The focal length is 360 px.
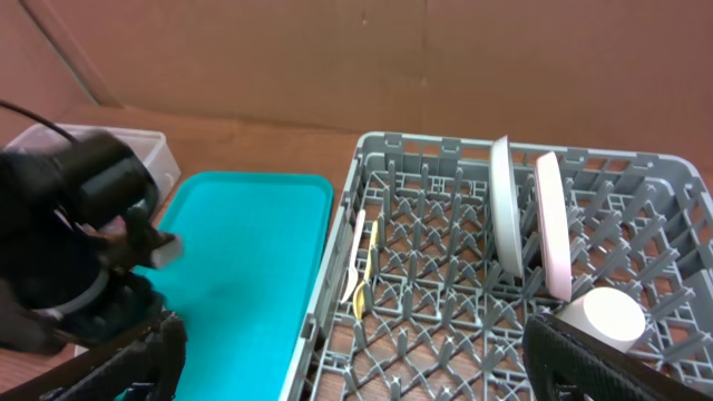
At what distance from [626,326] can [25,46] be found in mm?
1206

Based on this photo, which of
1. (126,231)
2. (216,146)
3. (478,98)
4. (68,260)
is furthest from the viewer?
(216,146)

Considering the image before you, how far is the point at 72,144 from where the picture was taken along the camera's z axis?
0.289 meters

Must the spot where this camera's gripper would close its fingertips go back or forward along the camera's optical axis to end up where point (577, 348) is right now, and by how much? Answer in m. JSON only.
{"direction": "back", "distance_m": 0.021}

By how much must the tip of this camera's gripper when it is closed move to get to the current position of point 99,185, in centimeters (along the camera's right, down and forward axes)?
(-20.1, -4.6, 19.0)

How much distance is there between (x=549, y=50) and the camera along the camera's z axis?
1.779ft

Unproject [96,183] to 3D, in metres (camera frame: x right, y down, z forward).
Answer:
(-0.203, -0.013, 0.284)

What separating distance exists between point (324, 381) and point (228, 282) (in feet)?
0.713

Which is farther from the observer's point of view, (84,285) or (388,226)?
(388,226)

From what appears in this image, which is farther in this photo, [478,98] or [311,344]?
[478,98]

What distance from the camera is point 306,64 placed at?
0.680 meters

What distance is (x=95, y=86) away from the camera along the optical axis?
2.965 ft

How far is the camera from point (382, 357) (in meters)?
0.475

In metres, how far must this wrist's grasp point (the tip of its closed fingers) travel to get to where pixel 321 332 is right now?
0.403

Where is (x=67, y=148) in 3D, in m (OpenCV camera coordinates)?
(-0.226, -0.040, 0.283)

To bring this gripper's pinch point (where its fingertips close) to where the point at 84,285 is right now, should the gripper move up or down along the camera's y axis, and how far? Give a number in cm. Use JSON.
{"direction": "down", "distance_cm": 3.8}

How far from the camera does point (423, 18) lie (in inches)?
21.99

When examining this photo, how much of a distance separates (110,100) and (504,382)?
106.4 centimetres

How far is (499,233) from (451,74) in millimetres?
330

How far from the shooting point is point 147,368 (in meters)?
0.079

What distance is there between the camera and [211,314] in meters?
0.537

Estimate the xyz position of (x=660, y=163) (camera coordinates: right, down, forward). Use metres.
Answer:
(0.439, -0.052, 0.512)

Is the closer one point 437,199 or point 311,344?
point 311,344

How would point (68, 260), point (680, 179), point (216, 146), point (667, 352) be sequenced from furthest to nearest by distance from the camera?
1. point (216, 146)
2. point (680, 179)
3. point (667, 352)
4. point (68, 260)

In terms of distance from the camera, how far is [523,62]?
56.6 cm

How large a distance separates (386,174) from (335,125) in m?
0.206
